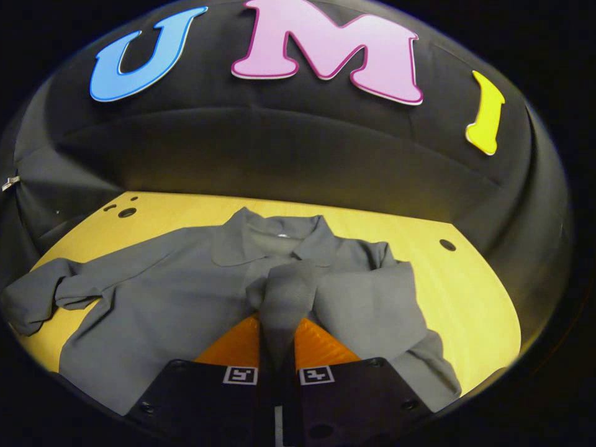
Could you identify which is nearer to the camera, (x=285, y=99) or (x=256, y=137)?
(x=285, y=99)

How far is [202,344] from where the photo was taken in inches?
6.17

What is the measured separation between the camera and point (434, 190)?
1.482 ft

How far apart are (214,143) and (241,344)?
420 mm

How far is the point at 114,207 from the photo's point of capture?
0.406 m

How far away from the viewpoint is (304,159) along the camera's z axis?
40.8cm

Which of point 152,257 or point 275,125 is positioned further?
point 275,125

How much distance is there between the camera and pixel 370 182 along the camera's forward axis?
452 millimetres

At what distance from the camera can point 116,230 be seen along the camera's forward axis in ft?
1.051

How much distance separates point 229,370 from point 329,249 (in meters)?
0.299

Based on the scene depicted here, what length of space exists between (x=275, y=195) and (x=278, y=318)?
40.3 centimetres

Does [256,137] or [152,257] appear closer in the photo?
[152,257]

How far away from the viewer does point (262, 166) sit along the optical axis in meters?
0.424

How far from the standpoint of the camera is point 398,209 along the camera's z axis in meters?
0.513

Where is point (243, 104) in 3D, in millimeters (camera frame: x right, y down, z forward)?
(-94, -257, 305)

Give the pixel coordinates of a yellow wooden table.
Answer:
(469, 279)

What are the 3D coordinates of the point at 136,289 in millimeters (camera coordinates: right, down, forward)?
(-224, 106, 198)

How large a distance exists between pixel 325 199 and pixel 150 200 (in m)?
0.489
